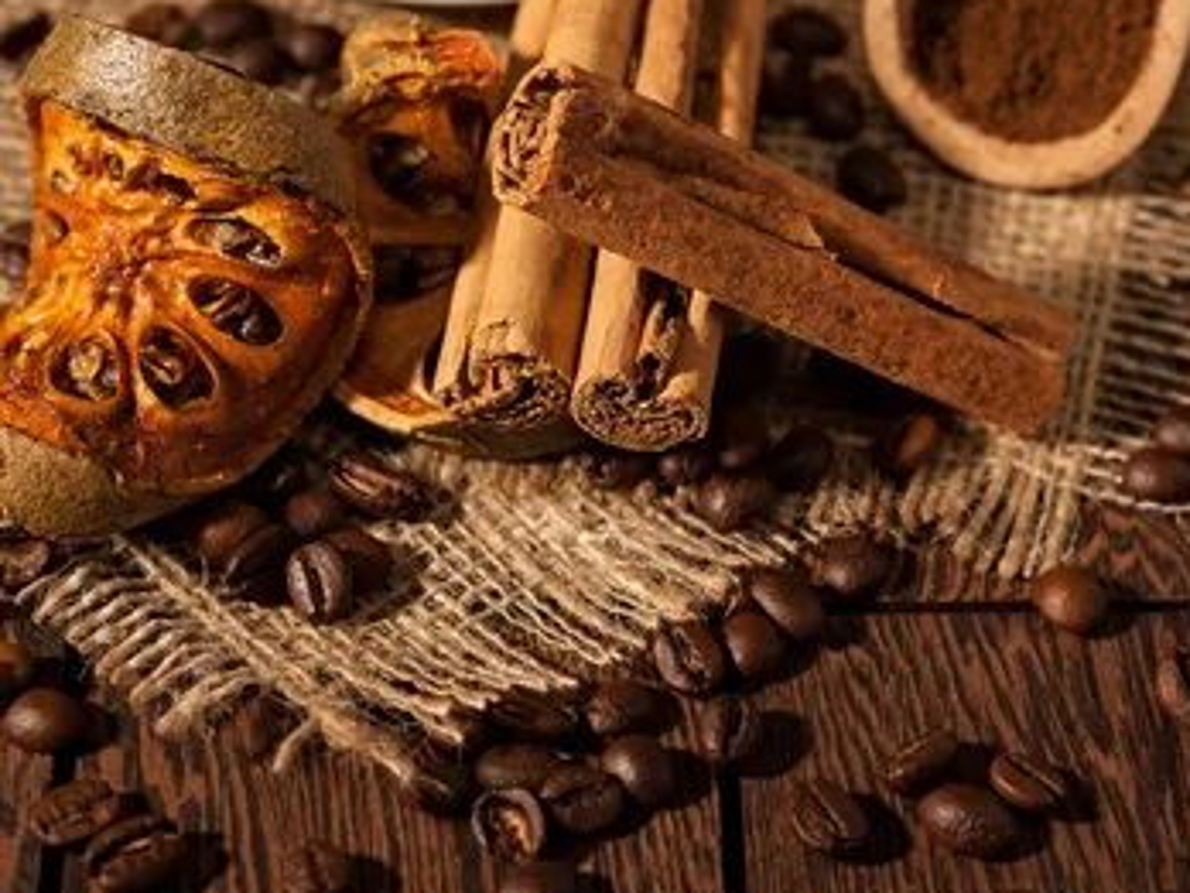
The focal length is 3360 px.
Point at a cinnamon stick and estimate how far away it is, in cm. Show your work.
Location: (771, 248)
Endpoints: (504, 111), (1058, 384)
Size in the image = sqrt((1058 - 504)**2 + (384 - 111)**2) = 618 px
True size ~ 8.3 cm
Depth = focal length * true size / size in the image = 3360 * 8.3 / 618 = 45.1 cm
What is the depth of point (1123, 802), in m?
0.436
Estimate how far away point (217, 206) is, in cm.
43.5
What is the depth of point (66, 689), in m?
0.438
